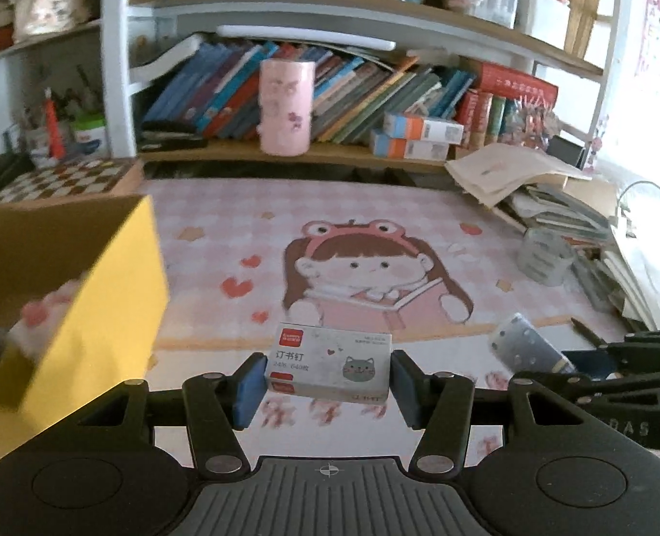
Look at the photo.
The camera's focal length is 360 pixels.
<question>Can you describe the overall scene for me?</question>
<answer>A black two-fingered gripper is holding a small white and red box above a desk covered with a pink cartoon mat. A shelf full of books stands at the back, with a yellow box on the left and stacks of papers on the right. The desk looks busy around the edges but is fairly clear in the middle.</answer>
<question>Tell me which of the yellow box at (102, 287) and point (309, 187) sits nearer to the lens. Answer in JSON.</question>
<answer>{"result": "yellow box at (102, 287)"}</answer>
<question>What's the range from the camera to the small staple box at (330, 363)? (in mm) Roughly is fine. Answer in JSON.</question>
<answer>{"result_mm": 127}</answer>
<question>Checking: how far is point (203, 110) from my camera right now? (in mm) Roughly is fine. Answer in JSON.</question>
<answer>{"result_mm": 582}</answer>
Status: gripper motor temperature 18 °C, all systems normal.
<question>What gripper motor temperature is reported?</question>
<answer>18 °C</answer>
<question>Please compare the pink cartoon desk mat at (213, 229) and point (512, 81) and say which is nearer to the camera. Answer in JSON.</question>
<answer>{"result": "pink cartoon desk mat at (213, 229)"}</answer>
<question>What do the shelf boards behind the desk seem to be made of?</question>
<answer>Wood</answer>
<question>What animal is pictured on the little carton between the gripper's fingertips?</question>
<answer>A grey cat face</answer>
